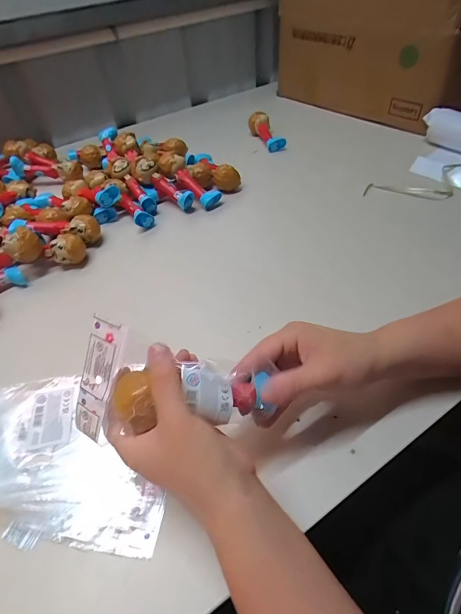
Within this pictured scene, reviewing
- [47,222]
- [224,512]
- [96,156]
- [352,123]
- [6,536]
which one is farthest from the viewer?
[352,123]

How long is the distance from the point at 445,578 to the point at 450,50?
0.84 metres

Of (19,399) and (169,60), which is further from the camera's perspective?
(169,60)

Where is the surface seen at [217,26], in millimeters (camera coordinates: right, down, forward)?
(-31, -642, 798)

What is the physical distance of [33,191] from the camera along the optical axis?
64.1 centimetres

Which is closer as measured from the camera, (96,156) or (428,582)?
(428,582)

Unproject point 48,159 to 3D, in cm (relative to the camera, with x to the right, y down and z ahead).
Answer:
(-37.3, -30.3, 71.4)

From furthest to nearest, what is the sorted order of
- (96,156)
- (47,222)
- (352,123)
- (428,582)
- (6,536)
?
(352,123)
(96,156)
(47,222)
(428,582)
(6,536)

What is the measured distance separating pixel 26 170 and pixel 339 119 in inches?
28.53

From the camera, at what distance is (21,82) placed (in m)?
0.71

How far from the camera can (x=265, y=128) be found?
0.75m

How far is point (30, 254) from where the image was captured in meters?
0.49

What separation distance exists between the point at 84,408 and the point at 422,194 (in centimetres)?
60.5

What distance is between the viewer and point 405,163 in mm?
860

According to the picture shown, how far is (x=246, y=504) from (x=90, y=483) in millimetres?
163

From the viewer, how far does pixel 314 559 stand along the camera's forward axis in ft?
0.77

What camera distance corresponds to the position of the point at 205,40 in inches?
32.85

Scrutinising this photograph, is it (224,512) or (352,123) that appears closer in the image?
(224,512)

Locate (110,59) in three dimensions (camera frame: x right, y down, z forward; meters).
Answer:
(-0.268, -0.553, 0.778)

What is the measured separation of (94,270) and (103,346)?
1.109ft

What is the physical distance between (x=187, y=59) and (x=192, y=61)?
0.52 inches

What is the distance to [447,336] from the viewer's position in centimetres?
31.2

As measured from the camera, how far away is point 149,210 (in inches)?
23.28
